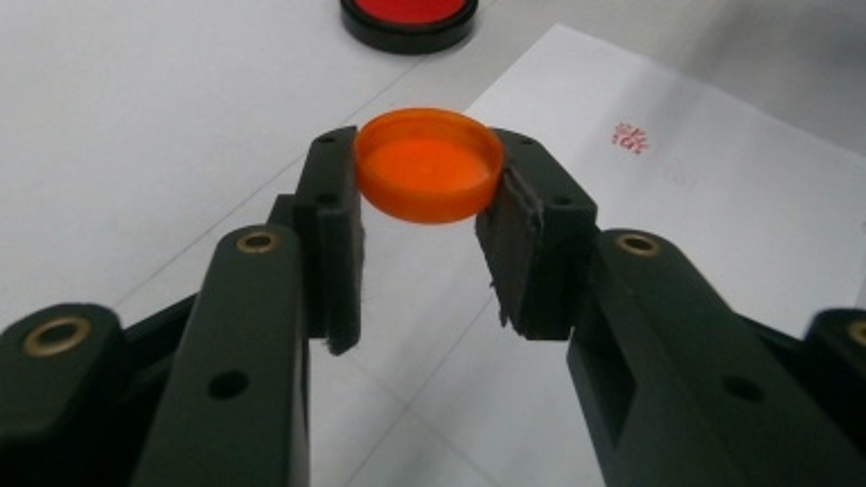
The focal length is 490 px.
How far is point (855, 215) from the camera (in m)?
0.187
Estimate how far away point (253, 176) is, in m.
0.190
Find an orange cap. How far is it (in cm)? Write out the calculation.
Pixel: (429, 154)
Edge pixels: (357, 165), (501, 165)
Size in the image = 501 − 357 = 144 px
Actual size ≈ 2.5 cm
Depth = focal length × actual size ÷ size in the image = 490 × 2.5 ÷ 144 = 8.5 cm
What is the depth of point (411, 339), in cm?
15.6
